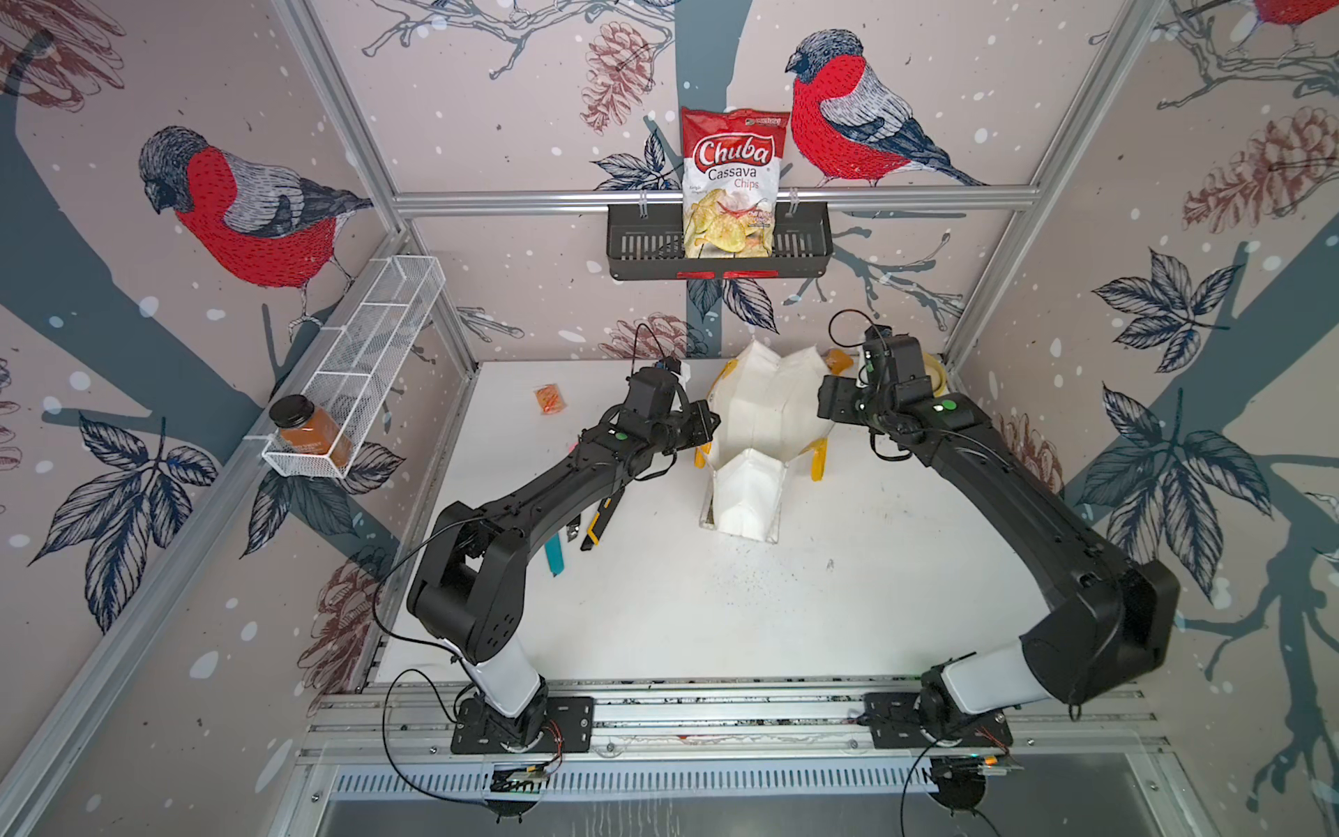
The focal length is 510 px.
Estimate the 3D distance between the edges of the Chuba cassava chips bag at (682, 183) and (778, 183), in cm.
16.6
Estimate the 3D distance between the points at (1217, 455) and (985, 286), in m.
0.542
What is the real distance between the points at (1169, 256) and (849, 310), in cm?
49.7
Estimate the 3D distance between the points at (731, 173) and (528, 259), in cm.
47.3
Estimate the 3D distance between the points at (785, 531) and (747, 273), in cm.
48.0
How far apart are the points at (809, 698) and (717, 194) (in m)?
0.825
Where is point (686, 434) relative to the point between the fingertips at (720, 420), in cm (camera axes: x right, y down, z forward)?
-5.8, 1.8, -10.6
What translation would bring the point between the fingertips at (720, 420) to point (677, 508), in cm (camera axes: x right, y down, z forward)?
-7.4, 17.4, 10.9
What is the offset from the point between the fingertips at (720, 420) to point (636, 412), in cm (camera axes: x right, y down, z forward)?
-12.5, -1.7, -18.7
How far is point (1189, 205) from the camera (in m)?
0.681
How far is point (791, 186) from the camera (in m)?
0.929
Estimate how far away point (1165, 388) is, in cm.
71.9
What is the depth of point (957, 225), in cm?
103.9
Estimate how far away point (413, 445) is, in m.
1.131
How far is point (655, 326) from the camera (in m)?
1.224
